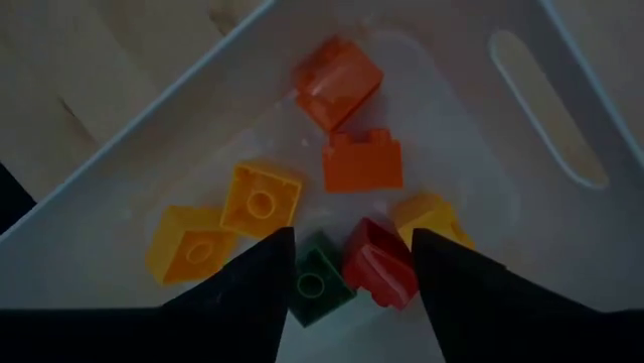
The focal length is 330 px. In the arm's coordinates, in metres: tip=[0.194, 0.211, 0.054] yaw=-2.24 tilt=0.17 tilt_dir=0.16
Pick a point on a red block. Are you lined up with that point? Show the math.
Red block: at (378, 265)
Where the gripper would land: (361, 191)
Offset right in the image ≈ 0.009 m
Offset up in the image ≈ -0.025 m
Image right, in the arm's axes = (cos(yaw), sin(yaw)) = (cos(-2.24), sin(-2.24)) = (-0.620, -0.784)
Image up, in the arm's axes = (-sin(yaw), cos(yaw)) = (0.784, -0.620)
Move = offset right × image right + offset up × image up = 0.009 × (-0.620, -0.784) + (-0.025) × (0.784, -0.620) = (-0.025, 0.008) m
New position = tip + move = (0.194, 0.211) + (-0.025, 0.008) = (0.169, 0.219) m
Length of the move = √((-0.025)² + 0.008²) = 0.026 m
Lined up (within 0.02 m)? 0.026 ≥ 0.02, so no
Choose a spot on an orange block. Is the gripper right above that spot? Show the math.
Orange block: at (363, 164)
Where the gripper would land: (361, 191)
Offset right in the image ≈ 0.001 m
Offset up in the image ≈ 0.018 m
Image right, in the arm's axes = (cos(yaw), sin(yaw)) = (cos(-2.24), sin(-2.24)) = (-0.620, -0.784)
Image up, in the arm's axes = (-sin(yaw), cos(yaw)) = (0.784, -0.620)
Move = offset right × image right + offset up × image up = 0.001 × (-0.620, -0.784) + 0.018 × (0.784, -0.620) = (0.013, -0.012) m
New position = tip + move = (0.194, 0.211) + (0.013, -0.012) = (0.207, 0.199) m
Length of the move = √(0.013² + (-0.012)²) = 0.018 m
Lined up (within 0.02 m)? 0.018 < 0.02, so yes
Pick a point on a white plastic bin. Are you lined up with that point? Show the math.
White plastic bin: at (555, 226)
Where the gripper would land: (361, 191)
Offset right in the image ≈ 0.097 m
Offset up in the image ≈ -0.015 m
Image right, in the arm's axes = (cos(yaw), sin(yaw)) = (cos(-2.24), sin(-2.24)) = (-0.620, -0.784)
Image up, in the arm's axes = (-sin(yaw), cos(yaw)) = (0.784, -0.620)
Move = offset right × image right + offset up × image up = 0.097 × (-0.620, -0.784) + (-0.015) × (0.784, -0.620) = (-0.072, -0.067) m
New position = tip + move = (0.194, 0.211) + (-0.072, -0.067) = (0.122, 0.144) m
Length of the move = √((-0.072)² + (-0.067)²) = 0.098 m
Lined up (within 0.02 m)? 0.098 ≥ 0.02, so no
